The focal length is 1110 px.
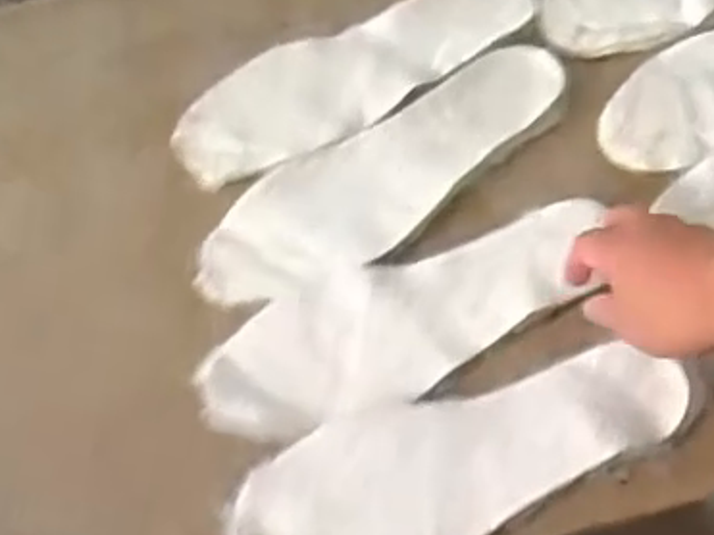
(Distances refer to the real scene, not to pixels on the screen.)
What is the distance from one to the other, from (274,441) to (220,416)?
1.34 inches

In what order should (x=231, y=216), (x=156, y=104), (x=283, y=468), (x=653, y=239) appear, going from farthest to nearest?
(x=156, y=104)
(x=231, y=216)
(x=283, y=468)
(x=653, y=239)

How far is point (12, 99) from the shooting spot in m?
0.79

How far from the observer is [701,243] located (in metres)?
0.56

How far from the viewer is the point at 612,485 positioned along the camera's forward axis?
60.8cm

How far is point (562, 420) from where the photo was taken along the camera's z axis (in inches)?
24.51

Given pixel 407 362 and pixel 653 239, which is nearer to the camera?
pixel 653 239

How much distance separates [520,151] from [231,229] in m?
0.19

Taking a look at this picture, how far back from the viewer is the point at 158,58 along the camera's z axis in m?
0.80

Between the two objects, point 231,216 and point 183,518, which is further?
point 231,216

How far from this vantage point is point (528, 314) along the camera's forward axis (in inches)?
25.88

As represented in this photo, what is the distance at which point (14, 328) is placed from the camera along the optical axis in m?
0.72

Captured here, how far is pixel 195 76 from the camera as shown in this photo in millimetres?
801

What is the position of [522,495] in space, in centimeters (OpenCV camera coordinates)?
(9.2, 12.7, 60.9)

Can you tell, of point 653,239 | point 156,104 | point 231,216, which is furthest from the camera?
point 156,104

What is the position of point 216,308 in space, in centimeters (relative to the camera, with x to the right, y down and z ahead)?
(-8.6, 2.6, 70.0)

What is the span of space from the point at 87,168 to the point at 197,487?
0.806 ft

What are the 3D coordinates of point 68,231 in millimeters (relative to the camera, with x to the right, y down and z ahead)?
(-187, -23, 742)

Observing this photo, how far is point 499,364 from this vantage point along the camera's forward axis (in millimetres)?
643

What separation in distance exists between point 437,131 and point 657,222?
17.9cm

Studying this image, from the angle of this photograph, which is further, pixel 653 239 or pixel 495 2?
pixel 495 2

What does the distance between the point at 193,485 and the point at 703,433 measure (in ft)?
0.96

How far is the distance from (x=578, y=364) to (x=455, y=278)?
9.3 cm
